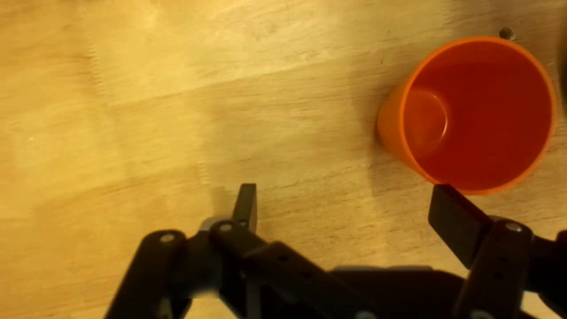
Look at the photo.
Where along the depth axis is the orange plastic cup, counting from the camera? About 211 millimeters
